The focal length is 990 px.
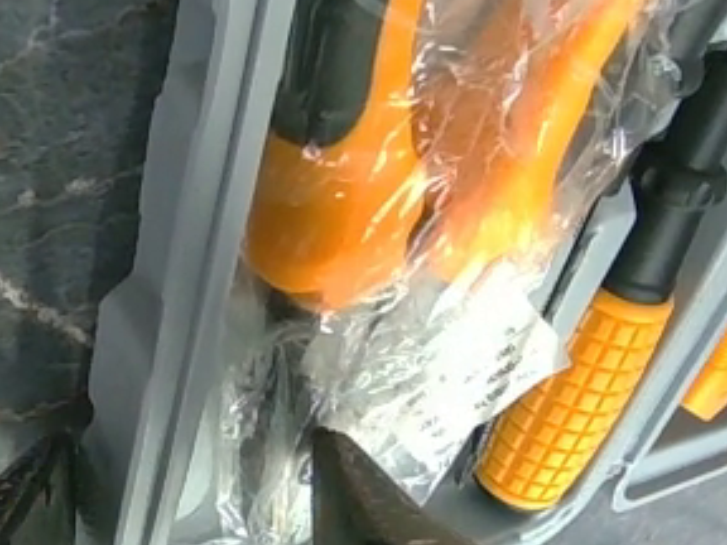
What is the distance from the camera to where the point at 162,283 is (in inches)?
4.58

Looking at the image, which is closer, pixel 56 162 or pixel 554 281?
pixel 56 162

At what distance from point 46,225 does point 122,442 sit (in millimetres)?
31

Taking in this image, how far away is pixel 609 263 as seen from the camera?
17.3 centimetres

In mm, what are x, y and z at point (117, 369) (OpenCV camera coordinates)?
(-33, 13, 129)

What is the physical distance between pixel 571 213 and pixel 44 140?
0.08 m

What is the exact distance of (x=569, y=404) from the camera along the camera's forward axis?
0.626 feet

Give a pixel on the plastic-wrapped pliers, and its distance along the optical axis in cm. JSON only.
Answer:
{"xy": [468, 97], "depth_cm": 11.6}

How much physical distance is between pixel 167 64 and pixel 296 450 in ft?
0.20

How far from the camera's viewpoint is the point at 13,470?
0.392 ft

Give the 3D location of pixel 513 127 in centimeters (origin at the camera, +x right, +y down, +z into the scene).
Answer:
(1.7, -1.7, 12.4)

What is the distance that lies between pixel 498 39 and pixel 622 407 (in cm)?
11.3

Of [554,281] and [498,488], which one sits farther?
[498,488]

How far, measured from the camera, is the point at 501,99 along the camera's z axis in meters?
0.12

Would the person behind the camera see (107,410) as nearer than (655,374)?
Yes

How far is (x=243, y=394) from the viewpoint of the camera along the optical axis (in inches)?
5.39

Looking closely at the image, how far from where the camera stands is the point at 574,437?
19.5 cm

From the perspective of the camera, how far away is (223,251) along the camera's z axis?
109 millimetres
